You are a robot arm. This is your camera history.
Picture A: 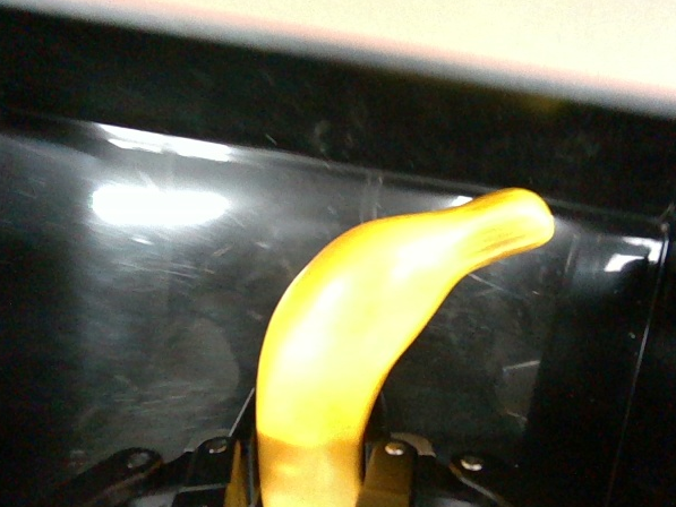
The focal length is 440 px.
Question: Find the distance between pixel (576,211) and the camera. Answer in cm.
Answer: 18.2 centimetres

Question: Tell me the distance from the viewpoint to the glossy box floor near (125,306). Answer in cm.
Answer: 19.4 centimetres

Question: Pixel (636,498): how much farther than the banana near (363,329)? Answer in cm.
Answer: 6.2 centimetres

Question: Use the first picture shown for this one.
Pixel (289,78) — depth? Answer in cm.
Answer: 13.6 centimetres

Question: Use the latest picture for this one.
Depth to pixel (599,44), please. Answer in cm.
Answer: 13.9 centimetres

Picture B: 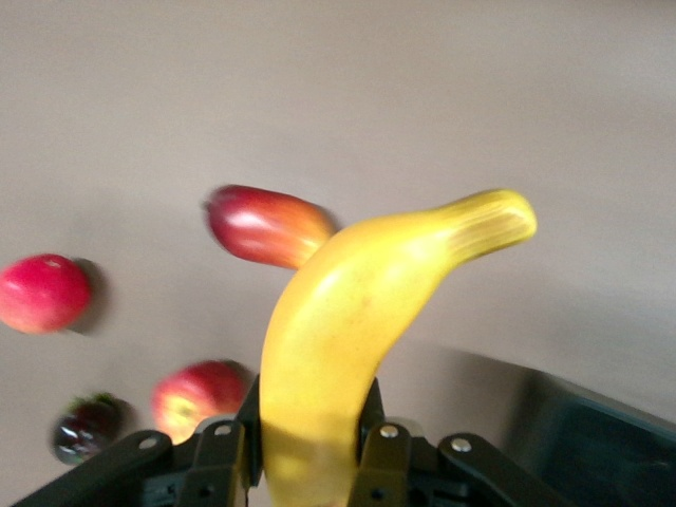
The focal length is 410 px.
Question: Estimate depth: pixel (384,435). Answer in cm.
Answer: 11.5 centimetres

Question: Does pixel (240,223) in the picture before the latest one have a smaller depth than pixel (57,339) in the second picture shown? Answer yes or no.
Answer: Yes

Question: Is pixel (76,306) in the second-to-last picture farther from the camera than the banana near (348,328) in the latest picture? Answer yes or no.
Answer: Yes

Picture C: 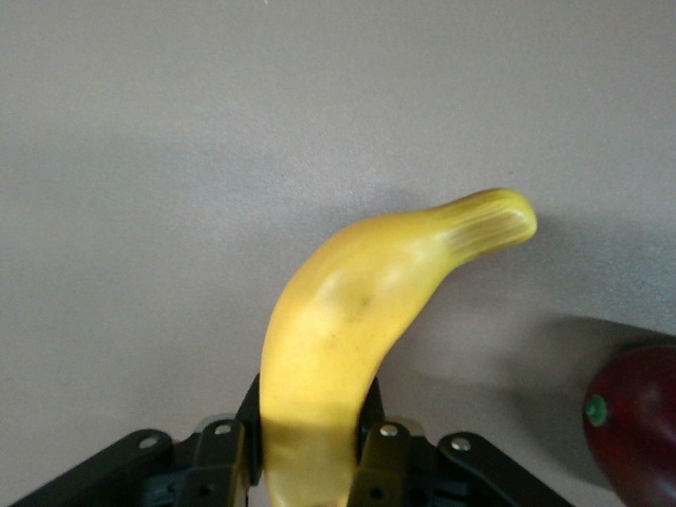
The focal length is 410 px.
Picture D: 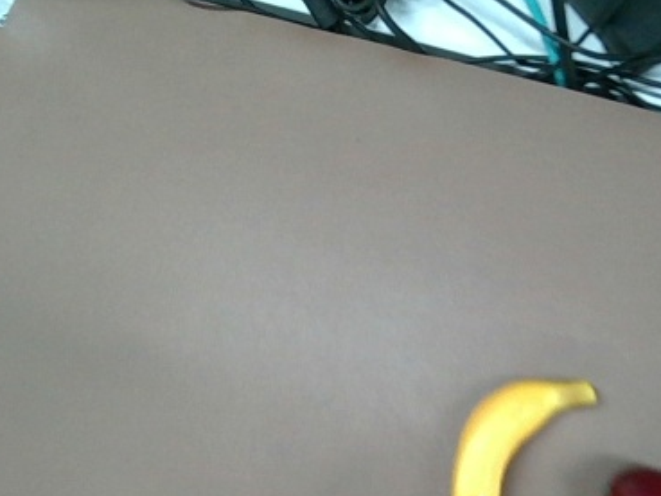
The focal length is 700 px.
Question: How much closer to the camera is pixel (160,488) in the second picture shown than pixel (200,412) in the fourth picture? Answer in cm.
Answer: 43.9 centimetres

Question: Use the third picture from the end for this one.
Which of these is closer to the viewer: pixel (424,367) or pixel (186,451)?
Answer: Pixel (186,451)

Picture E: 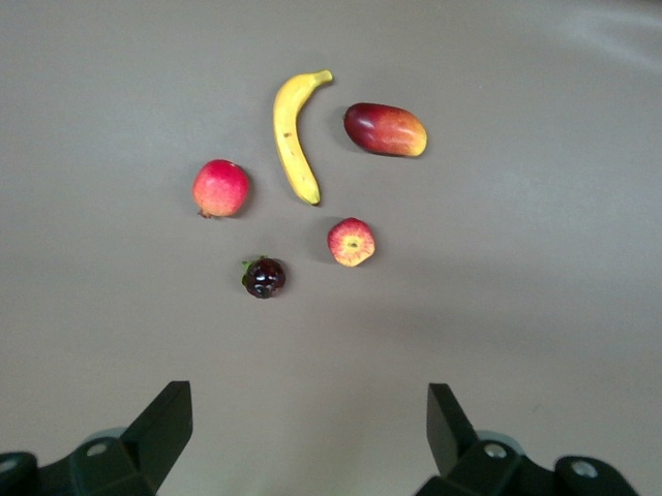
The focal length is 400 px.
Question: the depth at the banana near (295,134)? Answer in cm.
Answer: 56.6 centimetres

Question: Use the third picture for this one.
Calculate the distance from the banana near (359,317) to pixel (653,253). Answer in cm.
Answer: 11.4 centimetres

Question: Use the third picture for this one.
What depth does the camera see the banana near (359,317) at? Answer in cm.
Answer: 11.6 centimetres

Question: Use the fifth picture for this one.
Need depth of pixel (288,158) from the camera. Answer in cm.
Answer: 56.5 centimetres

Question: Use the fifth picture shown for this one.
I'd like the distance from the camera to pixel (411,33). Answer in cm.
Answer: 57.9 centimetres

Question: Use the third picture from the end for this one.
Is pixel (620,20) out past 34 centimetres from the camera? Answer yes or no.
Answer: No

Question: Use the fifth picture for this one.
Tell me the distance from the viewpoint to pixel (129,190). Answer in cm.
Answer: 60.2 centimetres

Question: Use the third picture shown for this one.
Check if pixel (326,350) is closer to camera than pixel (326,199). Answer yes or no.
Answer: Yes

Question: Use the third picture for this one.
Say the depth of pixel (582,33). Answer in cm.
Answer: 14.7 centimetres

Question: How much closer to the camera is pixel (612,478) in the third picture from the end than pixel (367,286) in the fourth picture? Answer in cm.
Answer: 39.8 centimetres

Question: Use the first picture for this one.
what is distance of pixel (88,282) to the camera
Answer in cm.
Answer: 19.5 centimetres

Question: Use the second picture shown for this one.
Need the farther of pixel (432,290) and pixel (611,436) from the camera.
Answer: Pixel (611,436)

